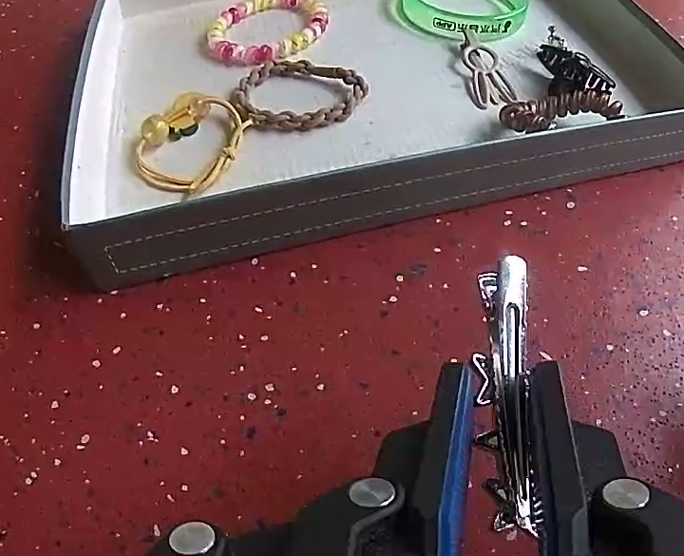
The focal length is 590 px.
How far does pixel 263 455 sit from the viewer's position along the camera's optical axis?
180 mm

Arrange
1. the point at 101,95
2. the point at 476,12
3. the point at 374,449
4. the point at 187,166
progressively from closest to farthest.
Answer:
the point at 374,449
the point at 187,166
the point at 101,95
the point at 476,12

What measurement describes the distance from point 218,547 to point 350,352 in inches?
5.03

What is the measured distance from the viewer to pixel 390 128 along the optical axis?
0.845ft

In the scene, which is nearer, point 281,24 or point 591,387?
point 591,387

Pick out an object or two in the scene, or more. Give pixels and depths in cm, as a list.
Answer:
- silver metal hair clip (511, 339): 12.5 cm
- speckled red tabletop (20, 388): 19.5 cm
- grey rectangular tray (400, 198): 21.6 cm

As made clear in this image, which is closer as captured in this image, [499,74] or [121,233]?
[121,233]

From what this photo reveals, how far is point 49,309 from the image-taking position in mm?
213

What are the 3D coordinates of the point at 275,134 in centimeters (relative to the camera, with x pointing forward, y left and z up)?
(25.7, 3.2, 6.3)

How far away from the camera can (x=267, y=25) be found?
31.1cm

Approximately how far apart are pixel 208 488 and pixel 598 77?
0.832ft

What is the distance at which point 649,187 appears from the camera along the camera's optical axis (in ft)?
0.784

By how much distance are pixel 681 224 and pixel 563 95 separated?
81 mm

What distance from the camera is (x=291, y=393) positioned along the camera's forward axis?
7.51 inches

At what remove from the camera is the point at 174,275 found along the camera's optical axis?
218mm

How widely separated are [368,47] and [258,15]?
0.075 m

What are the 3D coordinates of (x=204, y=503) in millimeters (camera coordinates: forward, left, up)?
(171, 46, -69)

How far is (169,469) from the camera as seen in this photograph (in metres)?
0.177
